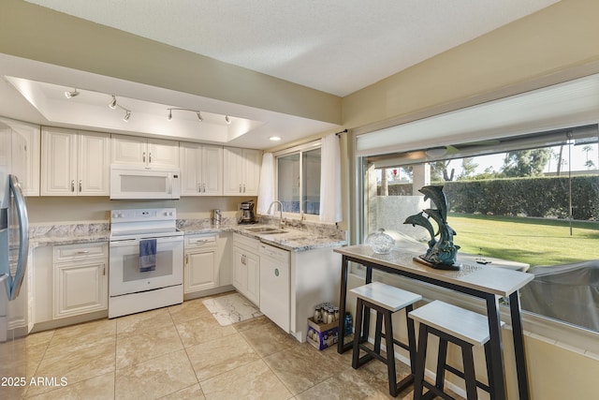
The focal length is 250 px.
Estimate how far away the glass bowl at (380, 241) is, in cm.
211.1
